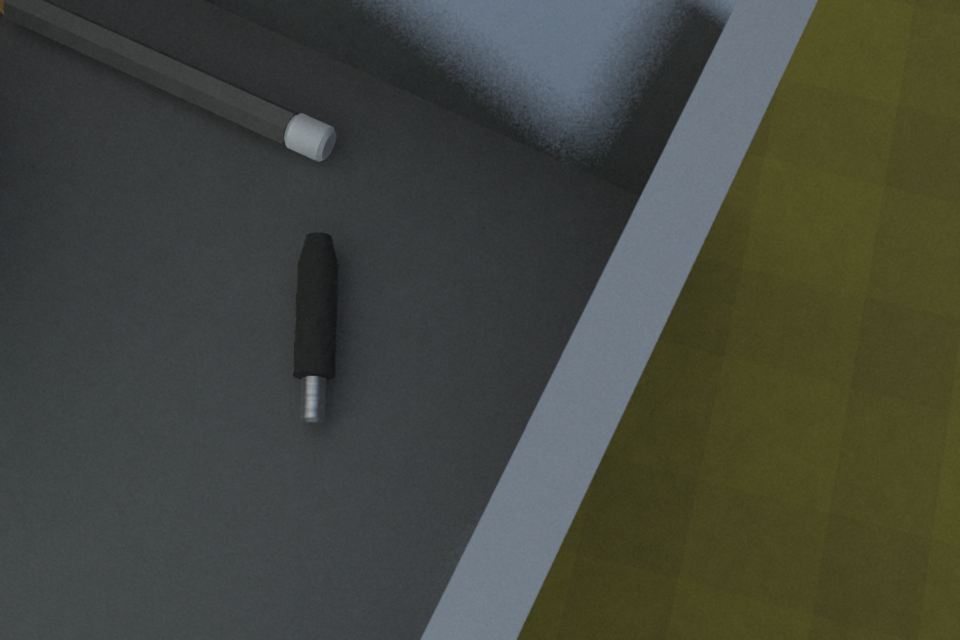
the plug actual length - 4.5 cm.
